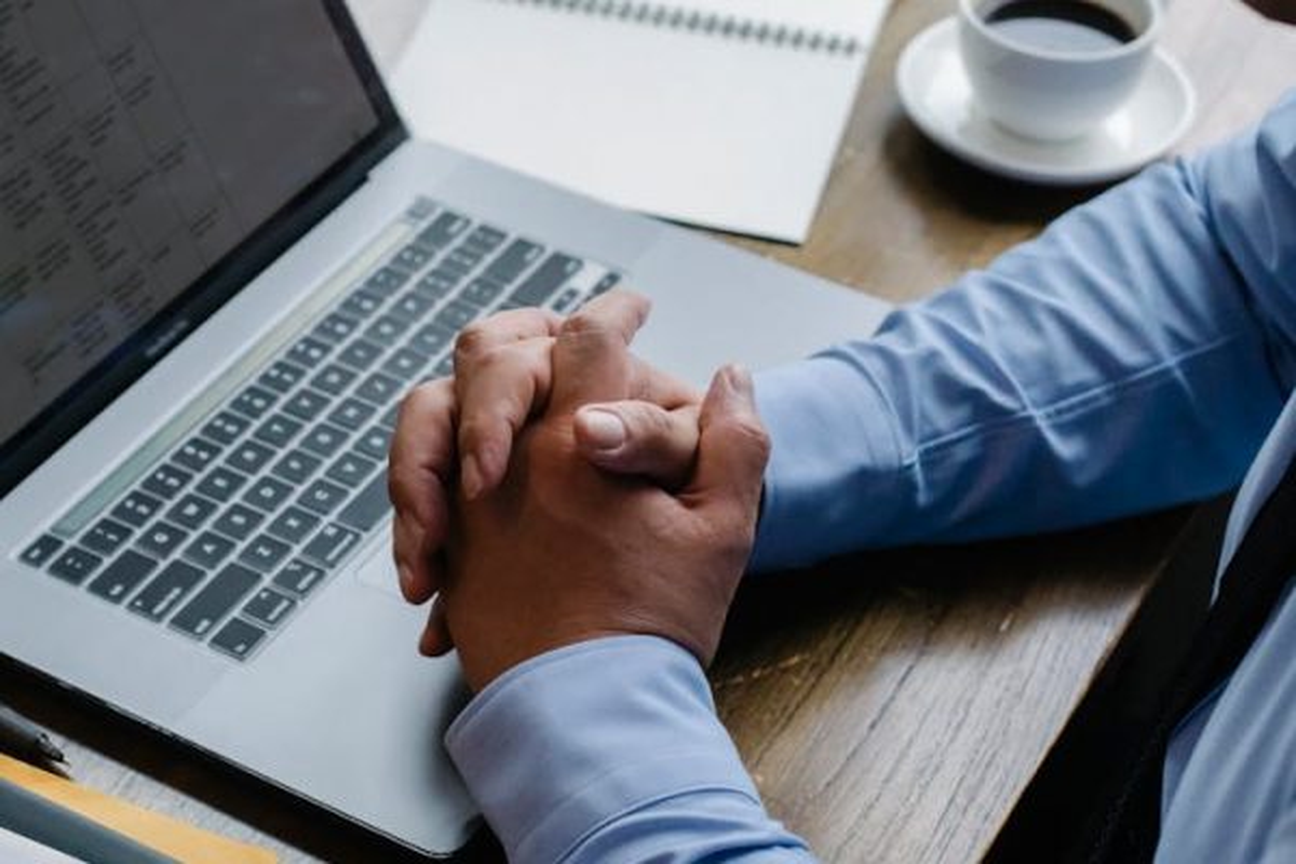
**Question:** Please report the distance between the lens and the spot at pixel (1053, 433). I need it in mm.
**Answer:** 1066 mm

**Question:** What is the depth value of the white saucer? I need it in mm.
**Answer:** 1220 mm

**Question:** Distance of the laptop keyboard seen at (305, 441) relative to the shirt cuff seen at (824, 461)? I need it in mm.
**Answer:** 225 mm

